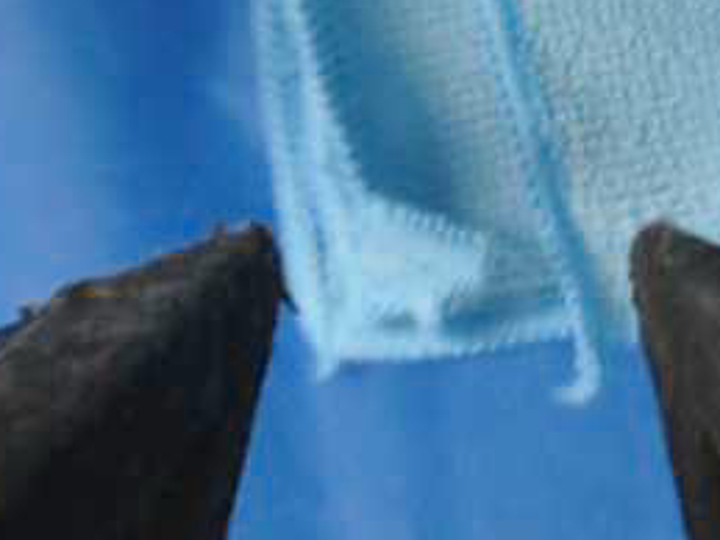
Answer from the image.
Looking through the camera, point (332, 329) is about 0.235 m away.
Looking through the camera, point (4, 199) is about 0.249 m away.
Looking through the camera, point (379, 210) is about 0.217 m away.
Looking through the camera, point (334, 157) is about 0.223 m away.
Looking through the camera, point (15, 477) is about 0.091 m away.
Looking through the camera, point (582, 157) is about 0.228 m away.
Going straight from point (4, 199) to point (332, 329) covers 0.050 m.
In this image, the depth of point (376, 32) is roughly 0.228 m.
